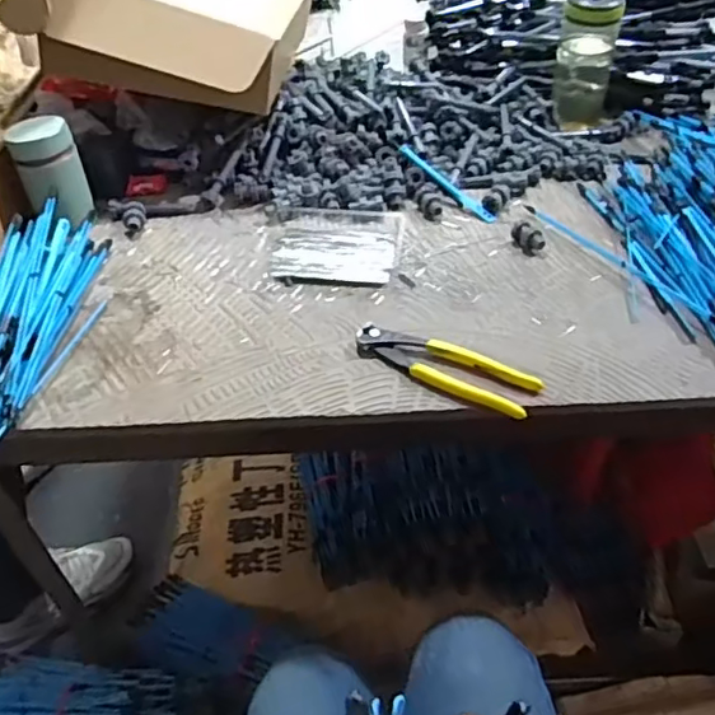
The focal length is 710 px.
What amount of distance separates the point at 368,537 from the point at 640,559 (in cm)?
40.9

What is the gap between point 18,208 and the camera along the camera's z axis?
2.488ft

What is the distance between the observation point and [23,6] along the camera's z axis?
28.98 inches

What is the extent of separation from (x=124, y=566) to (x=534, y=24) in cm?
108.5

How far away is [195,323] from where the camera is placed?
0.683 metres

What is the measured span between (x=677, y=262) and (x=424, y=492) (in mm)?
423

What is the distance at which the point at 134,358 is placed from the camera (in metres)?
0.654

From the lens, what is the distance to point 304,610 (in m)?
1.098

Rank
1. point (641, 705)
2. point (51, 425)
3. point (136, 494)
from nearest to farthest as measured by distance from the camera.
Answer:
1. point (51, 425)
2. point (641, 705)
3. point (136, 494)

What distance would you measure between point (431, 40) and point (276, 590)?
2.760 feet

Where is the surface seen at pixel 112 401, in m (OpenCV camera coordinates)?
(-0.209, 0.037, 0.615)

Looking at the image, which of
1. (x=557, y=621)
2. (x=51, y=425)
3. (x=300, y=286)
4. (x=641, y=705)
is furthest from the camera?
(x=557, y=621)

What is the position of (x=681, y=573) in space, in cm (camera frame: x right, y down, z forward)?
(48.4, 32.2, 107.0)

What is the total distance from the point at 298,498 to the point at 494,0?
78.4 cm

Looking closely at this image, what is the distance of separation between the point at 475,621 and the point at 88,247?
21.16 inches

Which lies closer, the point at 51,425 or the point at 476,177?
the point at 51,425

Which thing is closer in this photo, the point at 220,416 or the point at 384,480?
the point at 220,416

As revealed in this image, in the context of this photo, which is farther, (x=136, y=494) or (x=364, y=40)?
(x=136, y=494)

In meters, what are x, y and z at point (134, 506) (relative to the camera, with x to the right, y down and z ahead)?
(-0.423, 0.283, 1.368)

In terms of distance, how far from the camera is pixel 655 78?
866 millimetres

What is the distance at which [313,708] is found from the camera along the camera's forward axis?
2.024 ft

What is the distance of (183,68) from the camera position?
76.3cm

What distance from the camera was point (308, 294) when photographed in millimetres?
708
